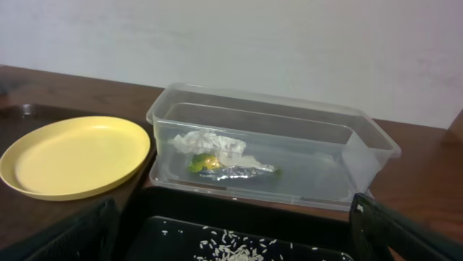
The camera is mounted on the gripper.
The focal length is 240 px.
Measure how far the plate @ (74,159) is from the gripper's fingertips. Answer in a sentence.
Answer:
The distance from the fingertips to the plate @ (74,159) is 335 mm.
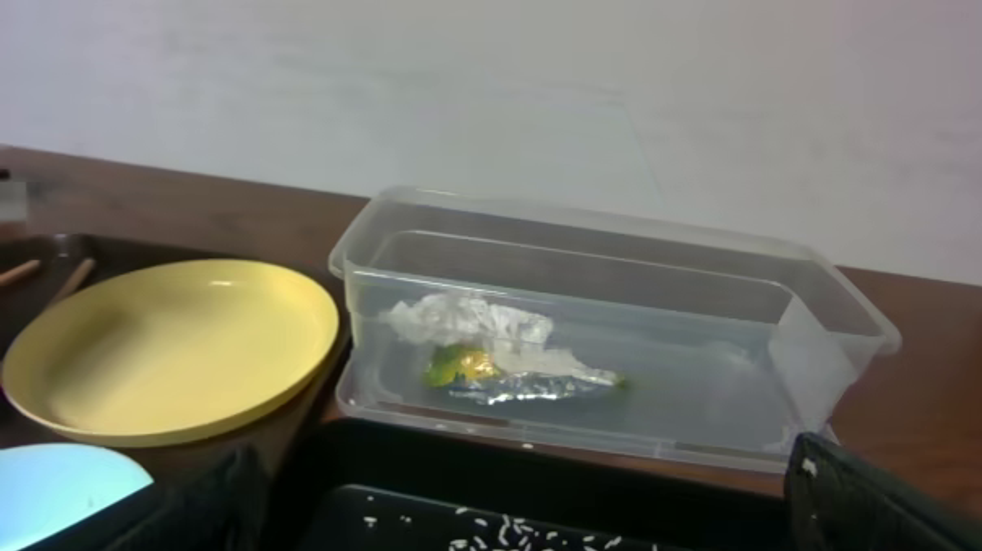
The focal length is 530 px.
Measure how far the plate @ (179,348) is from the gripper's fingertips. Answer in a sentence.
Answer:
The distance from the fingertips to the plate @ (179,348) is 339 mm.
